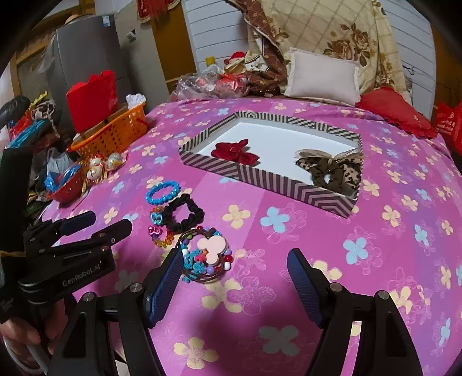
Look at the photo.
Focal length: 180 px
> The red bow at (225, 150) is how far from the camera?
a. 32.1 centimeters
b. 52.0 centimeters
a. 32.1 centimeters
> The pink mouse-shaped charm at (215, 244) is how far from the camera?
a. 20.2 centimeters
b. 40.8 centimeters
a. 20.2 centimeters
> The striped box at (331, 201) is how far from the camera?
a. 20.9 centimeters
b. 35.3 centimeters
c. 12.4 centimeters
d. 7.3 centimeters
a. 20.9 centimeters
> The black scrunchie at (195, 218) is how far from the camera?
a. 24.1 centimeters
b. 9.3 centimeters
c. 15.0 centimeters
a. 24.1 centimeters
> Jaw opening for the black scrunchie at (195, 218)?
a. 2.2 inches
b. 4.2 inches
a. 2.2 inches
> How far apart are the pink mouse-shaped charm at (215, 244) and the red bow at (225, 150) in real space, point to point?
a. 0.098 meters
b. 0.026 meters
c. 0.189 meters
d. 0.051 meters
c. 0.189 meters
